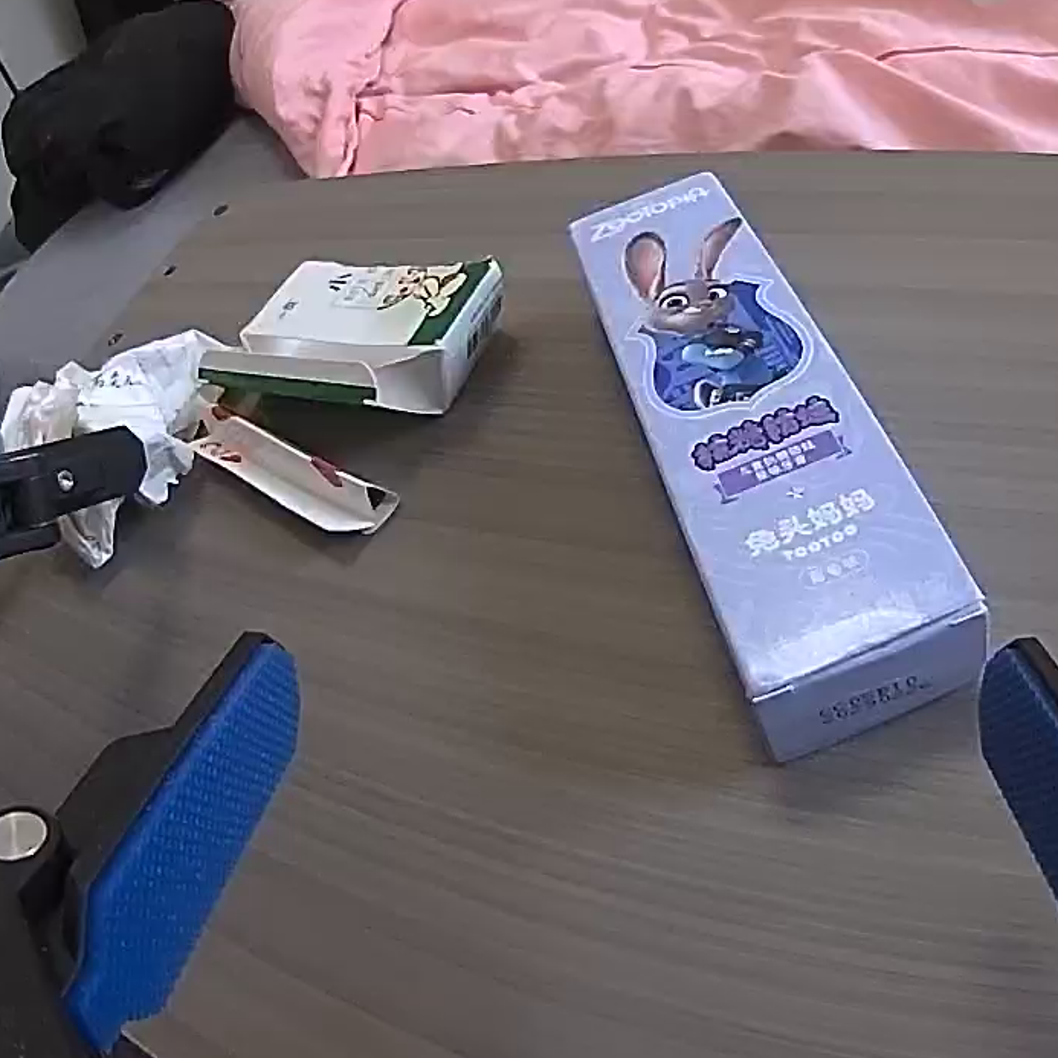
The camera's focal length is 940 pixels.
The lilac box seen at (848, 606) has a width of 4.2 cm.
The green-and-white carton seen at (390, 338) appears at a camera distance of 24.7 cm.
The estimated depth of the lilac box seen at (848, 606) from the camera is 15.2 cm.
